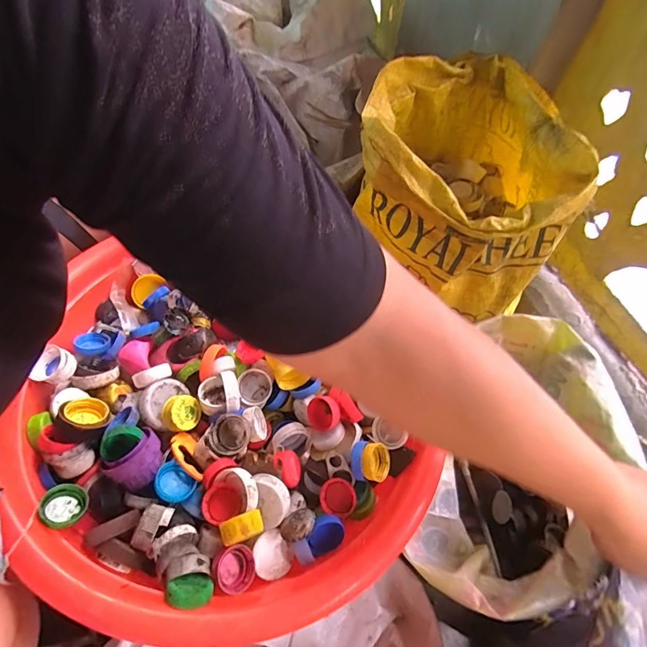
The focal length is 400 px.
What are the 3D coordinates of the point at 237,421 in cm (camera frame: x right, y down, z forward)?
(-7.3, 8.3, 33.7)

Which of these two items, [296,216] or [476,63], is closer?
[296,216]

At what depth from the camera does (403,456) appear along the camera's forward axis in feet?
1.135

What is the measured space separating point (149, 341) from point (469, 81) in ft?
1.700

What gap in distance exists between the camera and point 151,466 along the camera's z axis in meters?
0.315

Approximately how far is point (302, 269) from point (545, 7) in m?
0.753

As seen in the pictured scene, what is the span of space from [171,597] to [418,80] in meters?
0.590

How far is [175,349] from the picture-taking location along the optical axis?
0.383 metres

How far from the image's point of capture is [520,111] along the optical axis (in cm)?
49.1

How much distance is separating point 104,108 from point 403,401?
18.6 centimetres

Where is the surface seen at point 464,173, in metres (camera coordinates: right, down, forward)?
(0.196, -0.209, 0.553)

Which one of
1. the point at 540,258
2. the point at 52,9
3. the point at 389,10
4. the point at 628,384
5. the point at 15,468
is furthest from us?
the point at 389,10

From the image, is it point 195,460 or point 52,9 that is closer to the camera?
point 52,9

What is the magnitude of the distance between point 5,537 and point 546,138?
1.919 ft

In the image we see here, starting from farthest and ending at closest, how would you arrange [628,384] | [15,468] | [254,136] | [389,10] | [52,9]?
[389,10] → [628,384] → [15,468] → [254,136] → [52,9]

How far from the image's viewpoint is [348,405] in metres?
0.353

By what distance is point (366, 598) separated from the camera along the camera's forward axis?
16.74 inches

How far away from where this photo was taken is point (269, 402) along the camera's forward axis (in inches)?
14.54

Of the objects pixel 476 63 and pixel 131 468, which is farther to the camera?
pixel 476 63

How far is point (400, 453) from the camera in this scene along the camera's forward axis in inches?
13.60

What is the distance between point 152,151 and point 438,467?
0.303m

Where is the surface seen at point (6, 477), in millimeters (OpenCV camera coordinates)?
(-231, 112, 286)

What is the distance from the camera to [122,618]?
0.250 meters
